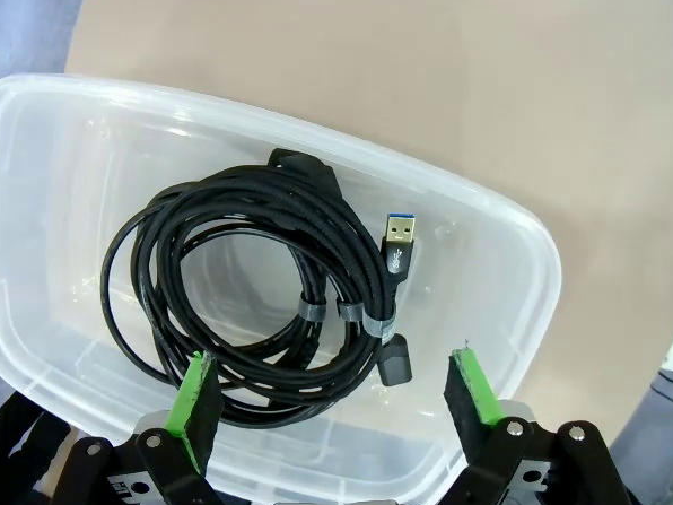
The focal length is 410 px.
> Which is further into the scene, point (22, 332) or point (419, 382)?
point (419, 382)
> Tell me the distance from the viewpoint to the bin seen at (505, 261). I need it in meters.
0.29 m
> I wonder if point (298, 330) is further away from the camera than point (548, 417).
no
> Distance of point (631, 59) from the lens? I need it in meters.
0.23 m
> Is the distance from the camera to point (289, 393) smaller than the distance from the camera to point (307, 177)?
no
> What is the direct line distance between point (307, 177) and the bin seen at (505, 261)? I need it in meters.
0.17 m
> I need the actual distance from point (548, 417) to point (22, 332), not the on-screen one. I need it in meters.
0.45 m
